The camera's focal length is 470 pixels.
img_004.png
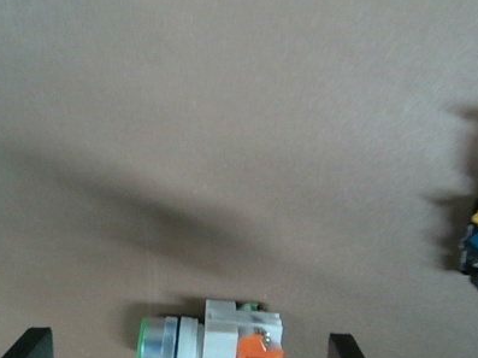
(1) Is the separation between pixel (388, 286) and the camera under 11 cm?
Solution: No.
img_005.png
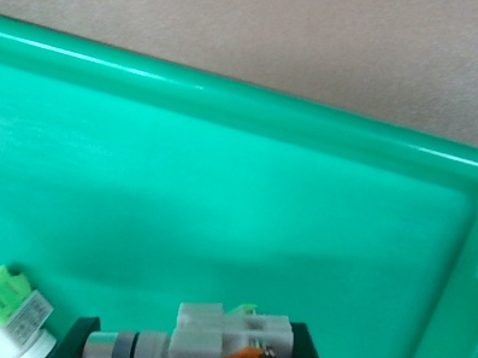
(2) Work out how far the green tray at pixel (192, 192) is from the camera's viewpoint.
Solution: 21.4 cm.
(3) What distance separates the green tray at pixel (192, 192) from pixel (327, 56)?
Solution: 8.4 cm.
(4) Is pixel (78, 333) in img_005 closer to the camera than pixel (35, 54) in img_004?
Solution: Yes.
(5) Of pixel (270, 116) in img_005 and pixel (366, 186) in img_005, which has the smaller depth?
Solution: Pixel (270, 116) in img_005.
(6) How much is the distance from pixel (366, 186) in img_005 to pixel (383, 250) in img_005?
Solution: 3.2 cm.
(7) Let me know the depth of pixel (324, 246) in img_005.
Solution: 21.9 cm.
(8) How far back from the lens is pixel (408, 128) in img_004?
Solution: 20.5 cm.
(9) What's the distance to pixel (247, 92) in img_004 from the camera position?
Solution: 19.8 cm.
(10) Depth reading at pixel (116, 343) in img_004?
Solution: 22.3 cm.
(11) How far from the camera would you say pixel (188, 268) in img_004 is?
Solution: 21.6 cm.
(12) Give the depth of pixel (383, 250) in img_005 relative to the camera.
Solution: 21.8 cm.
